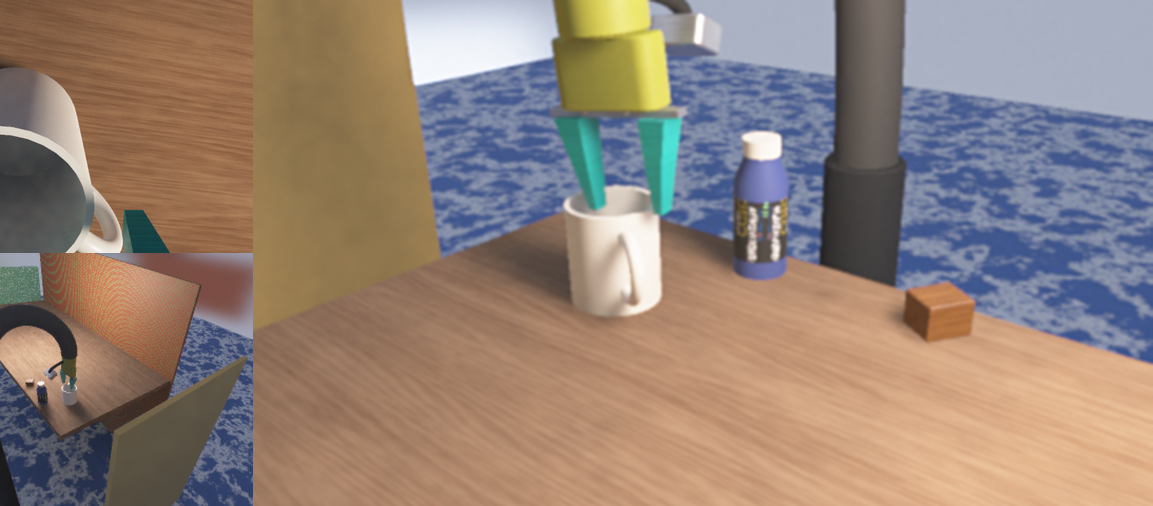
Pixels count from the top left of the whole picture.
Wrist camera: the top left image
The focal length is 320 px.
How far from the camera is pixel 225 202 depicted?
0.792 feet

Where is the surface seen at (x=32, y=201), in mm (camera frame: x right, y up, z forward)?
(-51, -41, 170)

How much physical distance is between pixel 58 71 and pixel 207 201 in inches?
5.44

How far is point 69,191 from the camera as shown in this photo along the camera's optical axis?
0.16m

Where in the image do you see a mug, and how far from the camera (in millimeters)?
[10,177], 190 millimeters

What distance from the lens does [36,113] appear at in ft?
0.39

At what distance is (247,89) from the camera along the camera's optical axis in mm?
207

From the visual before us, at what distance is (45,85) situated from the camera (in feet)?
0.52

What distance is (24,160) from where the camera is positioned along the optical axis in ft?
0.62

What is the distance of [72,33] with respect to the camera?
0.17 m

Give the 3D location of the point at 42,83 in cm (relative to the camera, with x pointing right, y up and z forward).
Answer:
(-4.2, 2.2, 15.8)

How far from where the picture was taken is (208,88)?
0.20m
